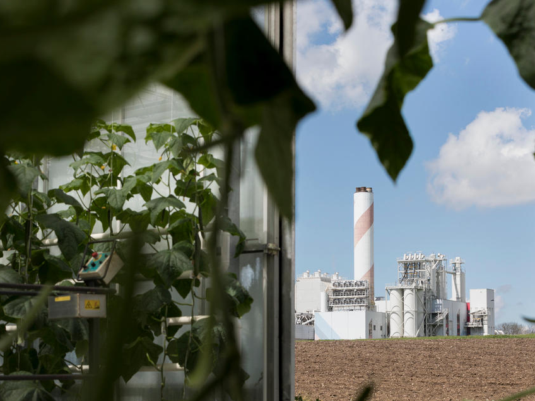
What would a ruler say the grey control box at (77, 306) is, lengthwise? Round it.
~0.3 metres
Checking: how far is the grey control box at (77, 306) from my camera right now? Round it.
~4.4 metres
